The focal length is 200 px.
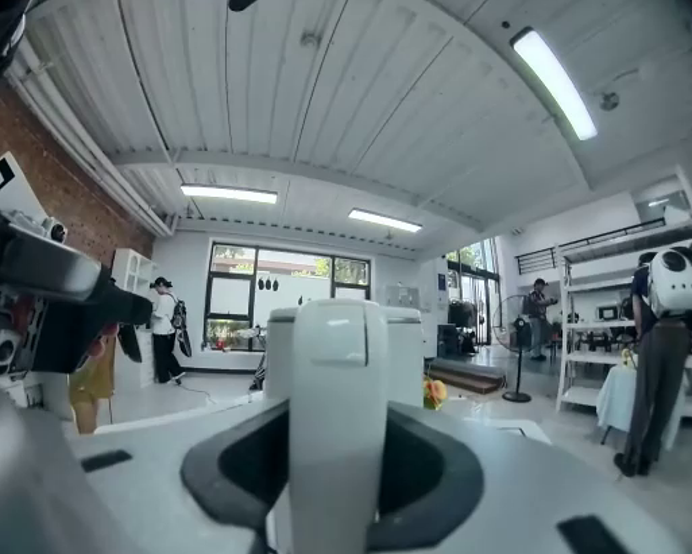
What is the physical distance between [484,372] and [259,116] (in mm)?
4223

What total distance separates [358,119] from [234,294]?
345.8 cm

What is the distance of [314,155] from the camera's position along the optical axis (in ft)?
6.984

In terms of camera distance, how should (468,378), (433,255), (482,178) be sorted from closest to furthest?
(482,178), (468,378), (433,255)

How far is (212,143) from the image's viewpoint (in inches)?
69.61

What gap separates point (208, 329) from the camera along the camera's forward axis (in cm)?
329.9

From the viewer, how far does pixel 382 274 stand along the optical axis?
4479mm

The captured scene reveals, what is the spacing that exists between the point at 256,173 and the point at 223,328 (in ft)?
9.291

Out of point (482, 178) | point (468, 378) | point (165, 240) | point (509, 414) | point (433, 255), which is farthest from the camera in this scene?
point (433, 255)

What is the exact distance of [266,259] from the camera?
12.886 ft

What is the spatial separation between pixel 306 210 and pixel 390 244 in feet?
7.014

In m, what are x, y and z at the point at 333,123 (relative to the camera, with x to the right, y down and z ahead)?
(-0.097, -1.449, 1.711)

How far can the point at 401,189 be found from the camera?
2674mm

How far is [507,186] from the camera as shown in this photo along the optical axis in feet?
7.493

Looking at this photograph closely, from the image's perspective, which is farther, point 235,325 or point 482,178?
point 235,325

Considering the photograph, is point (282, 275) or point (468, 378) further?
point (282, 275)

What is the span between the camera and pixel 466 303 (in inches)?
181.04

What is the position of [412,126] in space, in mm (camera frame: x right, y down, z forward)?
(628, -1436, 1698)

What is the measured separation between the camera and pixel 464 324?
178.58 inches

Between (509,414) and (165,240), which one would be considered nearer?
(509,414)

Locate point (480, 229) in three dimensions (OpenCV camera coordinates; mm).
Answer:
(2355, -868, 3246)

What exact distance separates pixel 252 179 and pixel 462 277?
16.426 ft

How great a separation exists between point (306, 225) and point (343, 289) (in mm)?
1521
